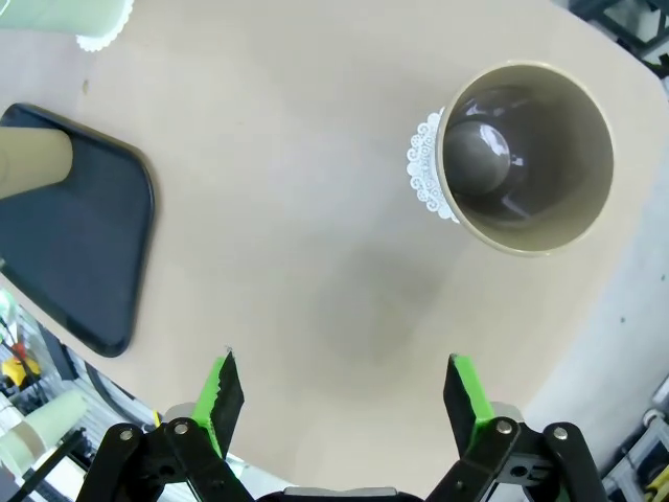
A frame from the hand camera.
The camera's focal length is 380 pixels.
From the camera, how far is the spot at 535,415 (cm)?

138.1 cm

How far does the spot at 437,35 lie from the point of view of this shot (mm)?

270 mm

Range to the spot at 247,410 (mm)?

403 mm

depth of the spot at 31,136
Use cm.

29.1 cm

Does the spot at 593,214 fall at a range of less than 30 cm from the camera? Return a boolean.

True

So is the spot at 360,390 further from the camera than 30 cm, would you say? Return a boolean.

True

